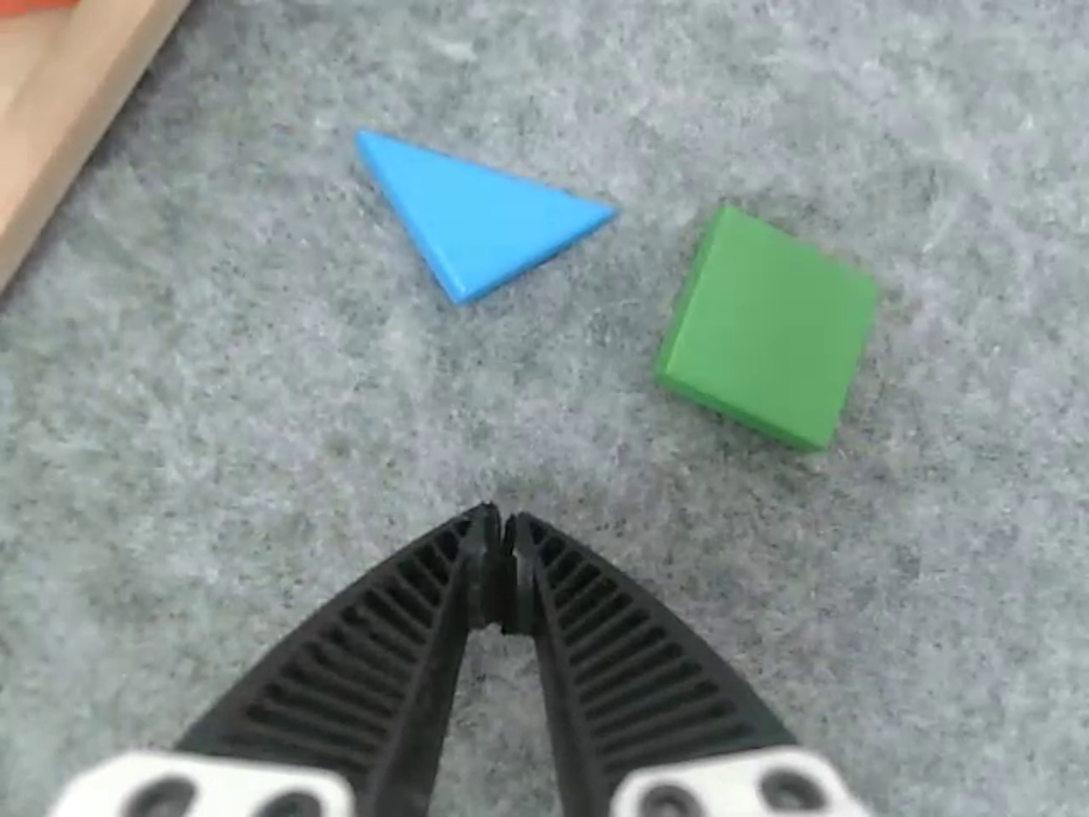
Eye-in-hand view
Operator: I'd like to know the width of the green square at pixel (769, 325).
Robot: roughly 3.6 centimeters
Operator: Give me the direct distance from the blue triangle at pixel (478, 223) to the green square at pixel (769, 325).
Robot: roughly 5.7 centimeters
